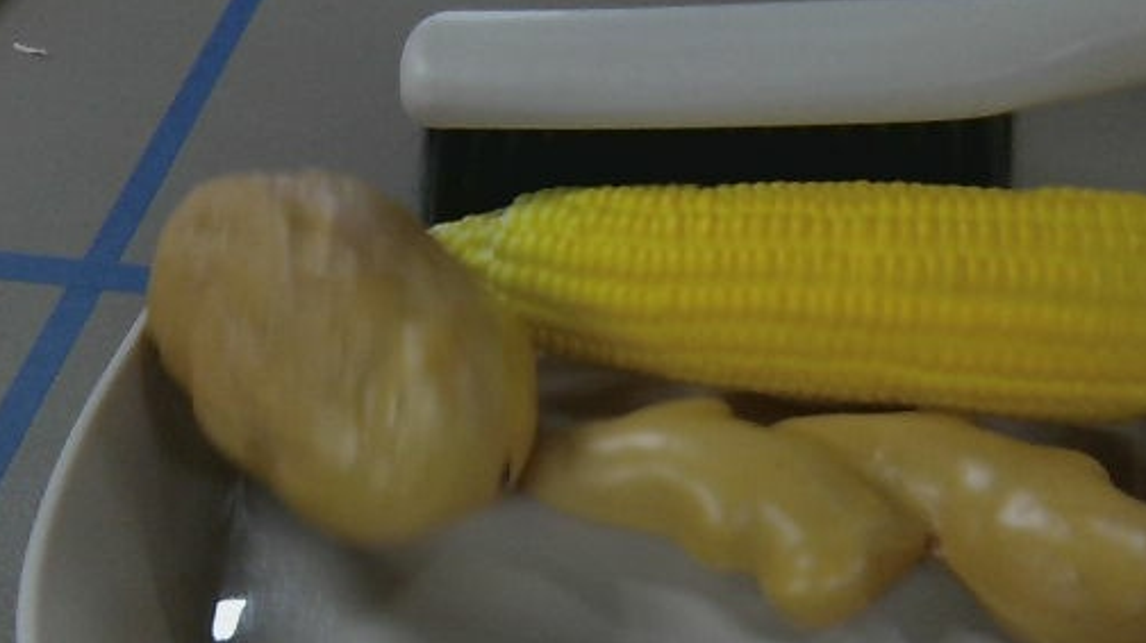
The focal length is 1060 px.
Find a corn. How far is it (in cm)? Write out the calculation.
Location: (1047, 303)
Endpoints: (863, 403), (870, 183)
Size in the image = √((870 − 863)² + (403 − 183)²) = 220 px
Physical size ≈ 4.4 cm
Depth = focal length × physical size ÷ size in the image = 1060 × 4.4 ÷ 220 = 21.2 cm
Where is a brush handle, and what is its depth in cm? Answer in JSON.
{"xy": [987, 53], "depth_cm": 19.4}
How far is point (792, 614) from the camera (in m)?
0.196
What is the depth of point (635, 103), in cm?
19.9
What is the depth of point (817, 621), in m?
0.195
